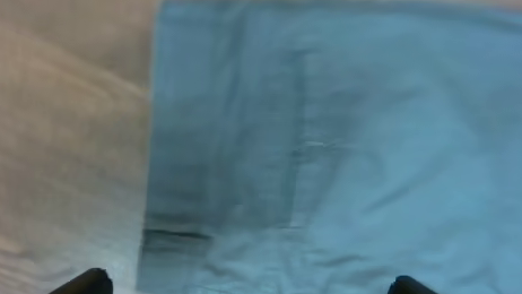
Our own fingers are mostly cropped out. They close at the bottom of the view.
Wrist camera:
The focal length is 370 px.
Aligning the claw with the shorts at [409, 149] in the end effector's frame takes 124 mm right and 47 mm down.
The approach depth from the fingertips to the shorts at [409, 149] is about 192 mm.
